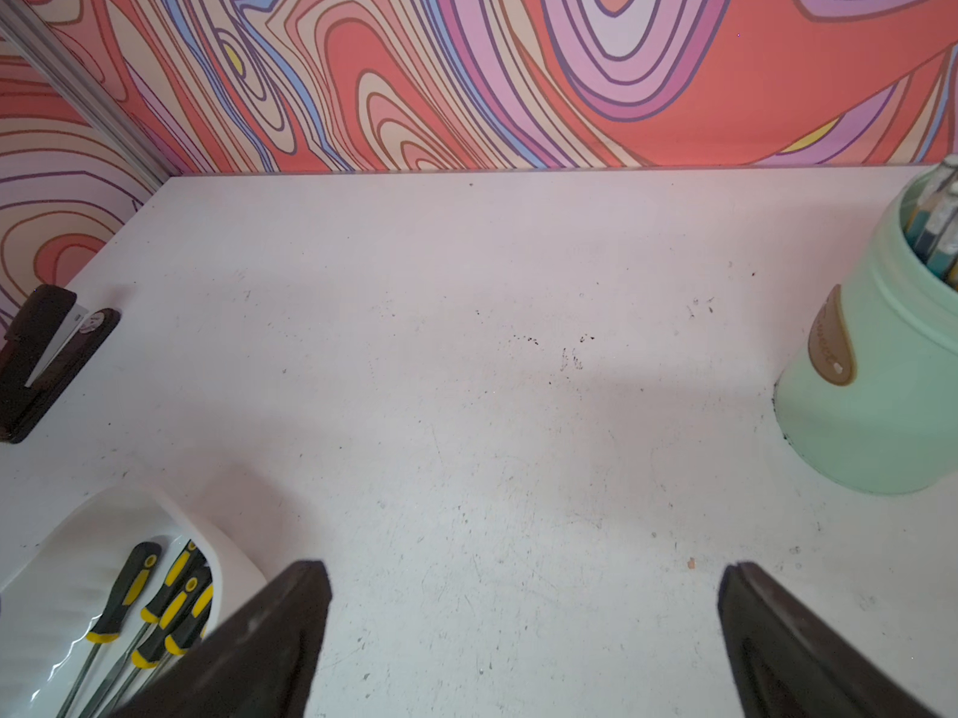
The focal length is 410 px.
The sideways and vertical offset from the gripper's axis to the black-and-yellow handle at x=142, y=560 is 303 mm left and 185 mm down.
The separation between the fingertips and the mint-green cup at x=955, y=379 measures 197 mm.
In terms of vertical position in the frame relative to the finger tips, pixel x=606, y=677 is further down.
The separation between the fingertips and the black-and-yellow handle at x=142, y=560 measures 385 mm.
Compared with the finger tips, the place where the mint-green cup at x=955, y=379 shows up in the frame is higher.
